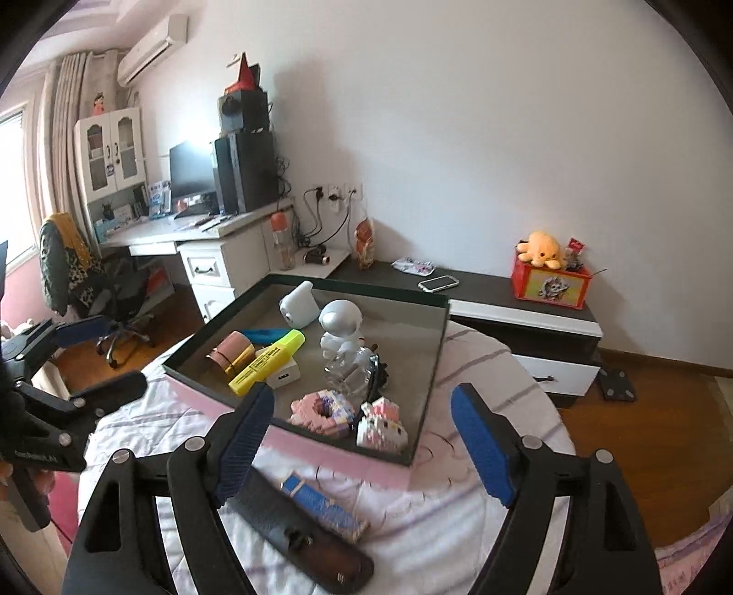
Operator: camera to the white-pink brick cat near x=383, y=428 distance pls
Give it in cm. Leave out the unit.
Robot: 20.9
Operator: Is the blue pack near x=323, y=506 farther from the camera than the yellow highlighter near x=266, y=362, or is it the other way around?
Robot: yellow highlighter
